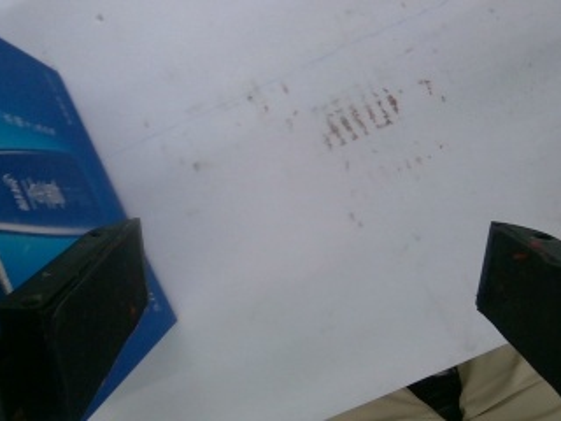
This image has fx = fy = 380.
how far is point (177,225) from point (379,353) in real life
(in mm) around 214 millimeters
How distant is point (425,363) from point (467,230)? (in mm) around 126 millimeters
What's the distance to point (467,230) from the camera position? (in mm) around 339 millimeters
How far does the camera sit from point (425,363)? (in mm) around 344 millimeters
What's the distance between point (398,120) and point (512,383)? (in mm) around 372 millimeters
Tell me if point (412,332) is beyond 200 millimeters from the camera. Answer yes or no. yes
